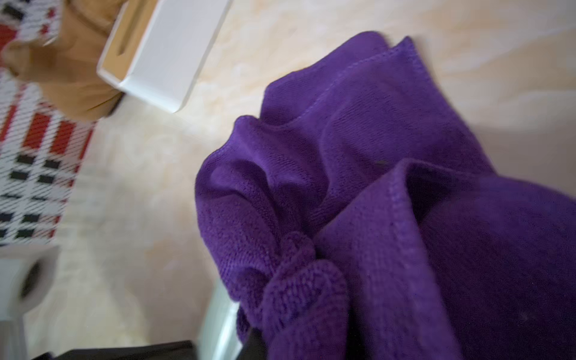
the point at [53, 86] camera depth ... 30.4 centimetres
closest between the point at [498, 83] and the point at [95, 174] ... The point at [498, 83]
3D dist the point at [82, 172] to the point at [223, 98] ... 39.8 centimetres
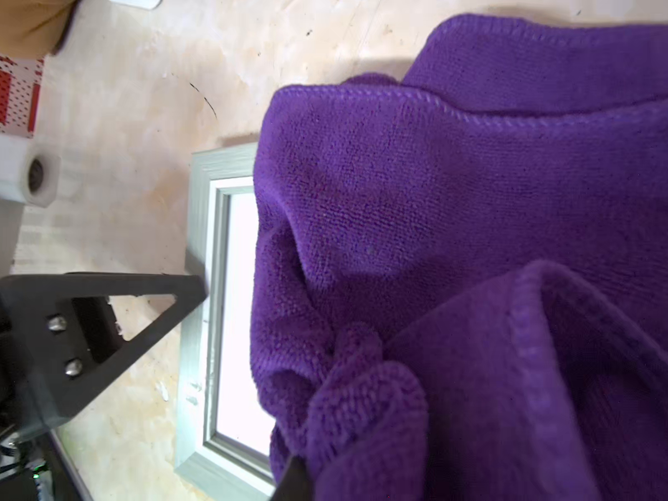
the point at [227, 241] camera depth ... 18.6 centimetres
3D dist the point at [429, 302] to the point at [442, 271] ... 1.0 centimetres
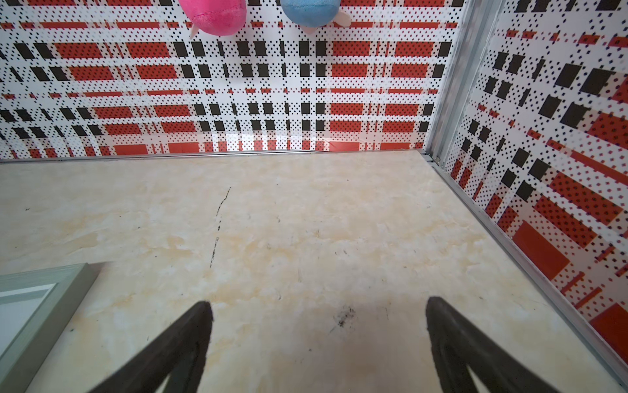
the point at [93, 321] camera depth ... 20.6 centimetres
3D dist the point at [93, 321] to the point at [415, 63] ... 57.1 centimetres
